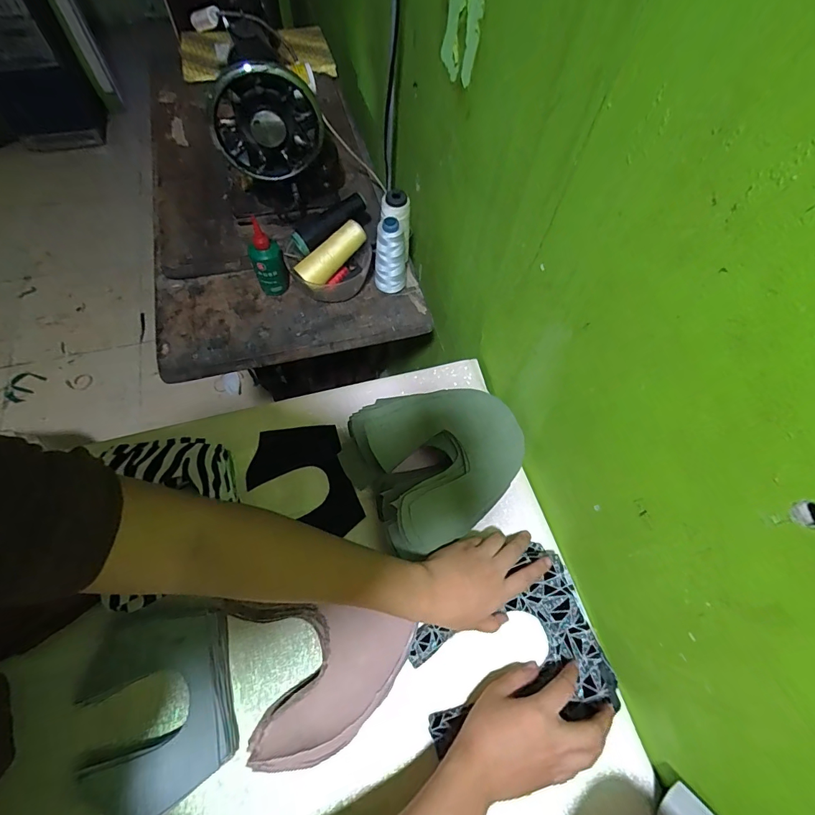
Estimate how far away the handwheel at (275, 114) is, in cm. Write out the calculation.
Edge pixels: (266, 61), (266, 181)
Physical size ≈ 15.6 cm
Size in pixels = 181 - 61 = 120 px
Focal length ≈ 410 px
Depth = focal length · physical size / size in pixels = 410 · 15.6 / 120 = 53.3 cm
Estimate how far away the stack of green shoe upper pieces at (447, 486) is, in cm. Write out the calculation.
Edge pixels: (357, 489), (507, 406)
Physical size ≈ 19.9 cm
Size in pixels = √((507 - 357)² + (489 - 406)²) = 171 px
Depth = focal length · physical size / size in pixels = 410 · 19.9 / 171 = 47.7 cm
